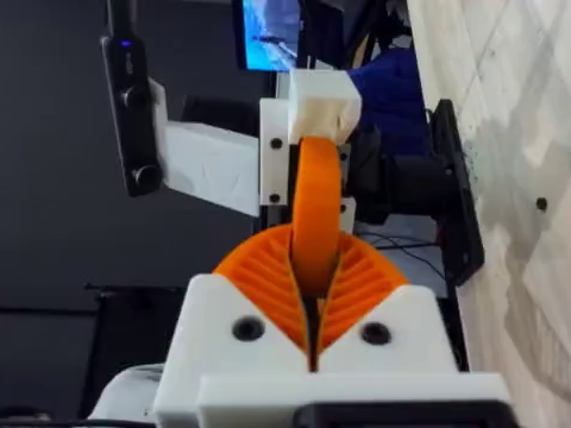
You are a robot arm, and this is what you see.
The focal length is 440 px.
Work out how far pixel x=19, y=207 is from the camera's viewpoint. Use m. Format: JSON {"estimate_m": 1.563}
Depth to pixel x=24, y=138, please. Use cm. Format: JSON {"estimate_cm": 166.9}
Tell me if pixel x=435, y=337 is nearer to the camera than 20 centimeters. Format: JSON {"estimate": true}
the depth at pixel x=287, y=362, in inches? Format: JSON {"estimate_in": 5.0}
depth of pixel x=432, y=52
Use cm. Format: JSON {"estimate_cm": 55.1}
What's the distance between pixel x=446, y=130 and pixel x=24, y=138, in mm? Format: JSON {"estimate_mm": 1685}
